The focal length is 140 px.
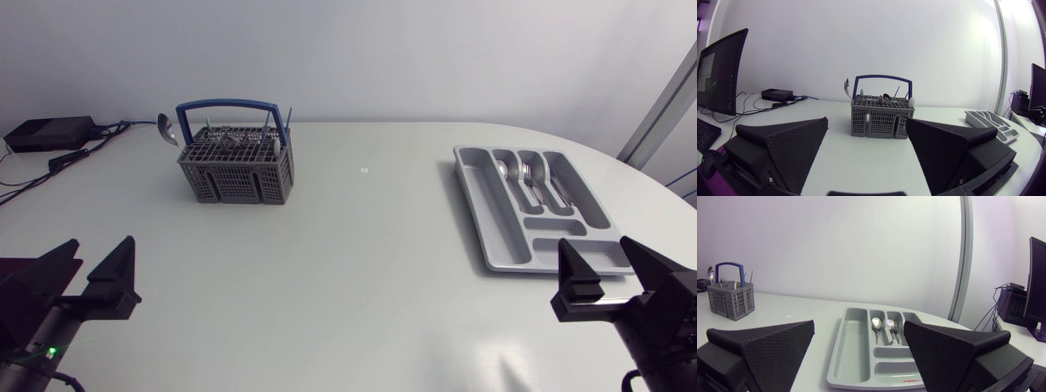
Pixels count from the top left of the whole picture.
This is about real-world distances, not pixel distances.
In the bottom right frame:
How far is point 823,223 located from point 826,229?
0.04 m

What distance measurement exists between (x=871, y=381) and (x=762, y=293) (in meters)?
0.84

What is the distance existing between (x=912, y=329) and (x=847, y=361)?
0.963ft

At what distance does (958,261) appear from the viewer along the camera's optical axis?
848 millimetres

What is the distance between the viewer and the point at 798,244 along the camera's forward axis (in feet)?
2.28

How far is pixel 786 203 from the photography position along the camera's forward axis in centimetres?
61.4

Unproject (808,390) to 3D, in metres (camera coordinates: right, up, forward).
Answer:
(-0.119, -0.192, 0.217)

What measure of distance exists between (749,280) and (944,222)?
4.369 feet

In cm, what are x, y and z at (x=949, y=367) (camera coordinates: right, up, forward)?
(3.6, -3.3, 5.2)

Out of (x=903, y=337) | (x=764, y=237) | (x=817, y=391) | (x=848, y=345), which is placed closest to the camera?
(x=817, y=391)

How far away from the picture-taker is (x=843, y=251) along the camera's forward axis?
74.3 cm

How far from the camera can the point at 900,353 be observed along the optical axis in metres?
0.34

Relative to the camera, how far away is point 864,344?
0.41 m

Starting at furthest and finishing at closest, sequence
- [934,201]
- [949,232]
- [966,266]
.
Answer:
[949,232], [934,201], [966,266]

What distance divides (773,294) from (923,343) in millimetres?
892

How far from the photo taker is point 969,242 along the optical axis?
1.826 ft

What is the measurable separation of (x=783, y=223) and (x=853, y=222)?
41.3cm

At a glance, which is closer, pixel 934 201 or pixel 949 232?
pixel 934 201

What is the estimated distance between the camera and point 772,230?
2.112 ft

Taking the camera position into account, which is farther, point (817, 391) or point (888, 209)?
point (888, 209)

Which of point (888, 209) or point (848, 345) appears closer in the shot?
point (848, 345)

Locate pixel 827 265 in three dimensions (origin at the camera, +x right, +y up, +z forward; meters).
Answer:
(-0.239, 0.155, 0.749)

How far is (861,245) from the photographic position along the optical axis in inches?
29.36
